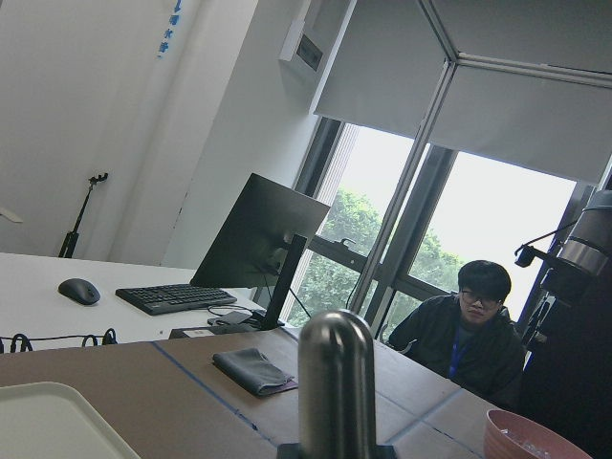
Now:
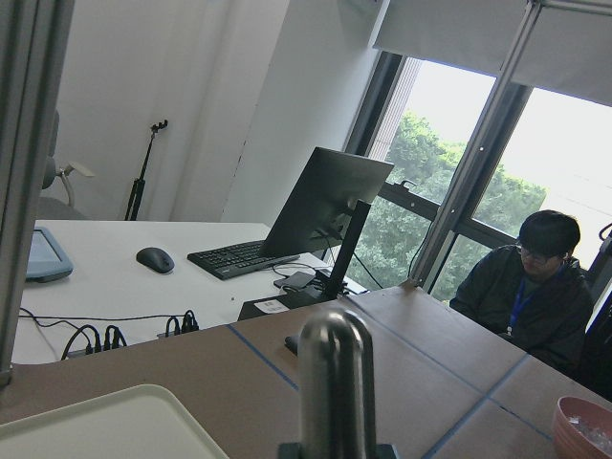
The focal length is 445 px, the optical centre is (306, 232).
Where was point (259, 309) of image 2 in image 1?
[188, 336]
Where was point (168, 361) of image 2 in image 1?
[79, 367]
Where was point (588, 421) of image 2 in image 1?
[518, 435]
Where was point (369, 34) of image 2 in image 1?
[310, 102]
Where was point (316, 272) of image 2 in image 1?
[253, 312]
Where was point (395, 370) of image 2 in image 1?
hidden
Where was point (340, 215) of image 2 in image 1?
[278, 250]
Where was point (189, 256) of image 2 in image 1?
[118, 291]
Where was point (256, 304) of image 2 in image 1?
[186, 332]
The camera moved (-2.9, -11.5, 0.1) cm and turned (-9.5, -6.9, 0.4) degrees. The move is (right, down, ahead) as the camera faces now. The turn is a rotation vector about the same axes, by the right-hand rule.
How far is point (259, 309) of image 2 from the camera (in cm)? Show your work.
Same point in image 1: (188, 336)
Lens distortion: small
Corrected for the turn = (188, 336) rotated by (9.5, 6.9, -0.4) degrees = (247, 259)
Parallax in y = 259 − 309 = -50 px
Pixels from centre = 259 − 232 = 27 px
Depth = (focal length × move down − pixels from centre × move ahead) / parallax = (445 × (-11.5) − 27 × 0.1) / (-50) = (-5117.5 − 2.7) / (-50) = -5120.2 / (-50) = 102.4 cm
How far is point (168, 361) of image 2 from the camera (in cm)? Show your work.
Same point in image 1: (79, 367)
Lens distortion: small
Corrected for the turn = (79, 367) rotated by (9.5, 6.9, -0.4) degrees = (150, 286)
Parallax in y = 286 − 361 = -75 px
Pixels from centre = 286 − 232 = 54 px
Depth = (focal length × move down − pixels from centre × move ahead) / parallax = (445 × (-11.5) − 54 × 0.1) / (-75) = (-5117.5 − 5.4) / (-75) = -5122.9 / (-75) = 68.3 cm
